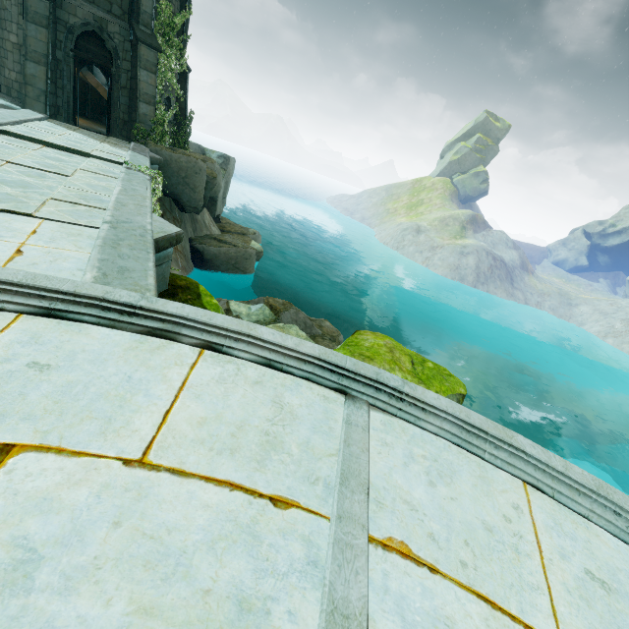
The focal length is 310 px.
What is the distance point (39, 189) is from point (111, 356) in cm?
505

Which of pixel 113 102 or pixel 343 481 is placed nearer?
pixel 343 481

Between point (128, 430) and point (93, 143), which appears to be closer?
point (128, 430)

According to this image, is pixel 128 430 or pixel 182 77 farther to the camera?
pixel 182 77

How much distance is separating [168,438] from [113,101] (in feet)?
55.4

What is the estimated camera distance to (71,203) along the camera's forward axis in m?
5.42

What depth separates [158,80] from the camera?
46.2 ft

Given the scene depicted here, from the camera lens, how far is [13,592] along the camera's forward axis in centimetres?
128

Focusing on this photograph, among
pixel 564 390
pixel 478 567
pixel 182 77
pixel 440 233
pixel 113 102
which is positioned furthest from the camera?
pixel 440 233

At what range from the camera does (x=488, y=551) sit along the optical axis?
213 cm

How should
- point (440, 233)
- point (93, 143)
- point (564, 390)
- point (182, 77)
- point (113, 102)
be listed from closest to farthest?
point (93, 143)
point (113, 102)
point (182, 77)
point (564, 390)
point (440, 233)

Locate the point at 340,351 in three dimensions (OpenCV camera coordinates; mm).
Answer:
(696, 985, 8406)

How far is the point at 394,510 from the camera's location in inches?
85.4

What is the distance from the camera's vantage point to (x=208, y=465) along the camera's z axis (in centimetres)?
202

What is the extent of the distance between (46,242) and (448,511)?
17.4ft

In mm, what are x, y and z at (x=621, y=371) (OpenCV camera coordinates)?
(31677, 5829, 32438)

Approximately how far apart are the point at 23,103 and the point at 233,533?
58.0 feet

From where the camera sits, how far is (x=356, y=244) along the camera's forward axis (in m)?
52.9

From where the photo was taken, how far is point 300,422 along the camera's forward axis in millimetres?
2609

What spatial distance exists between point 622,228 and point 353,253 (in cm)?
5090

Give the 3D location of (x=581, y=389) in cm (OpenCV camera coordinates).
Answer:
(2486, 700, 2930)

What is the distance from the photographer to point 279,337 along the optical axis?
10.9 ft

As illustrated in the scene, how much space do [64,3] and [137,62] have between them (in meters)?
2.56
